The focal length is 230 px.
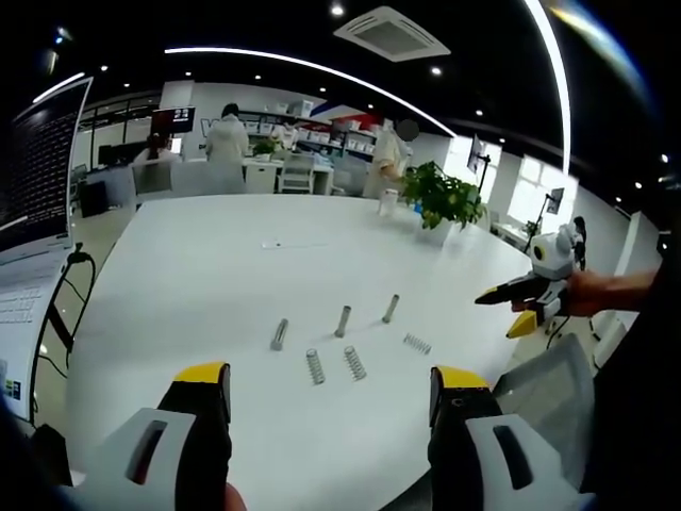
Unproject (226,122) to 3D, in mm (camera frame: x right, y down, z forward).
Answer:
(-1160, -1524, 1844)

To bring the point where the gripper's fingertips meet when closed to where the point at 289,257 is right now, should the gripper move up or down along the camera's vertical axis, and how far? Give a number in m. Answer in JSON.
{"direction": "up", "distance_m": 0.080}

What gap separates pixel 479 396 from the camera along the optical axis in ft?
0.23

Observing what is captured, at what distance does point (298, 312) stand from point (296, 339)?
6.5cm

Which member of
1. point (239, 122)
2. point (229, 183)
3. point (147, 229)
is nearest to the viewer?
point (147, 229)

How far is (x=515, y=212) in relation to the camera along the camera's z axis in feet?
13.10

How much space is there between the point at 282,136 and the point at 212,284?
4.49m

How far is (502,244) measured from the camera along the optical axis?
142.2 centimetres

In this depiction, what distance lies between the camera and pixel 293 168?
2.93 metres

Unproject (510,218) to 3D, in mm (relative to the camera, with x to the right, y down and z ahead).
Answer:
(4237, -1133, 4131)

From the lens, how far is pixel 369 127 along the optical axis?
5671 mm

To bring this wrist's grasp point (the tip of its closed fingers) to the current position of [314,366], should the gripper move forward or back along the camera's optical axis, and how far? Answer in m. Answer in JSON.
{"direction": "forward", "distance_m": 0.176}

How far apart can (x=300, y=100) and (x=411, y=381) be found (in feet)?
20.63

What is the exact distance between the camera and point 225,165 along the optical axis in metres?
1.18

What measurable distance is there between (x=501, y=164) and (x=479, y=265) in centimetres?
553.4

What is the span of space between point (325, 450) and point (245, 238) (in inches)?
21.80

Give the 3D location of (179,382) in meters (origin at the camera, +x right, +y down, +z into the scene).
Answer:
(-0.066, 0.049, 0.069)

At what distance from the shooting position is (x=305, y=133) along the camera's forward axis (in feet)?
16.29

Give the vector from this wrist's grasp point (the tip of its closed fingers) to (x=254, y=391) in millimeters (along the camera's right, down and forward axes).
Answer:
(-103, 97, 120)

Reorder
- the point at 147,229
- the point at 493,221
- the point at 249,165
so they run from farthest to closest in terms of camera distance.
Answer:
the point at 493,221
the point at 249,165
the point at 147,229

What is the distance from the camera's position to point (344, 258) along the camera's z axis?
0.61m

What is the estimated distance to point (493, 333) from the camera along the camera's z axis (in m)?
0.42

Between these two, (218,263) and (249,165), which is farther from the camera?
(249,165)

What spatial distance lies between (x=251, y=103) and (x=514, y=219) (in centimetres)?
695.8

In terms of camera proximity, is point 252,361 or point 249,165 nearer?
point 252,361

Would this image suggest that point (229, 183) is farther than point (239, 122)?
No

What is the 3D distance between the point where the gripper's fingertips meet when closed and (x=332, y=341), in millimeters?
235
